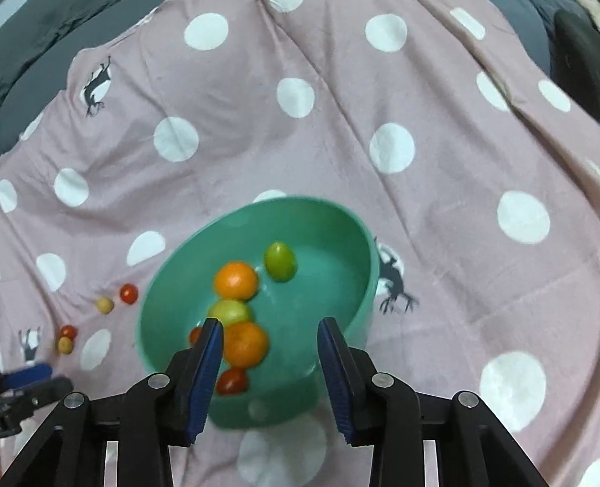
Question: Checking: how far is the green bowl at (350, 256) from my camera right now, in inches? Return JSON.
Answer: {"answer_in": 10.5}

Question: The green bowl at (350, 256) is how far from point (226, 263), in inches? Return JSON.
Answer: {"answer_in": 5.2}

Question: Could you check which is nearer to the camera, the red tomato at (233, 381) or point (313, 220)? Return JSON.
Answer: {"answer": "red tomato at (233, 381)"}

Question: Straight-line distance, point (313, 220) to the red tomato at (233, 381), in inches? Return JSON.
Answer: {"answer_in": 6.4}

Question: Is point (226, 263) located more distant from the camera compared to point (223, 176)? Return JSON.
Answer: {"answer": false}

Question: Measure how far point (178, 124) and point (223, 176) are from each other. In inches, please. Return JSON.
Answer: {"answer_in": 4.2}

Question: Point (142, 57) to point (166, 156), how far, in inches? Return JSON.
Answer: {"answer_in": 6.7}

